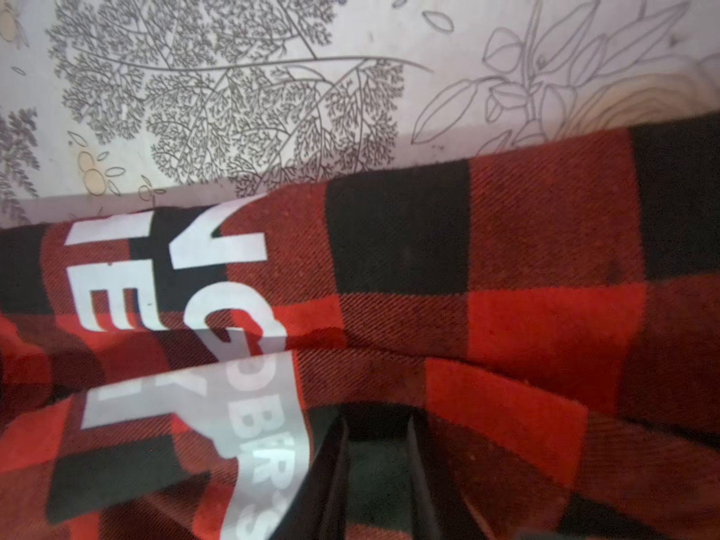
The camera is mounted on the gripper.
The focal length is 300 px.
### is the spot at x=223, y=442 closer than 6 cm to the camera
No.

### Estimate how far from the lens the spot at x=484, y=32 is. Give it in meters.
0.073 m.

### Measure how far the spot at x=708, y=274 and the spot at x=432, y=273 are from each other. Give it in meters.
My estimate is 0.056 m.

